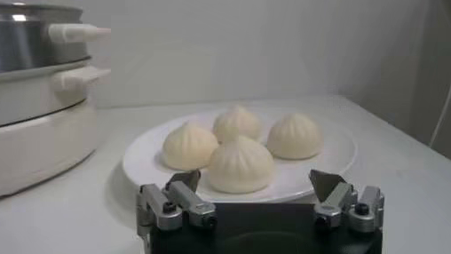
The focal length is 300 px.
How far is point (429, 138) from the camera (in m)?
0.802
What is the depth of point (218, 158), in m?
0.335
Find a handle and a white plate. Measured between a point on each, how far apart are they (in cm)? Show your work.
Handle: at (66, 33), depth: about 36.7 cm
White plate: at (145, 168), depth: about 35.3 cm
Offset across the image: about 19.6 cm
Depth offset = 36.7 - 35.3 = 1.4 cm
Distance = sqrt(offset across the image^2 + depth offset^2) = sqrt(19.6^2 + 1.4^2) = 19.6 cm
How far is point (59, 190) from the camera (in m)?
0.359
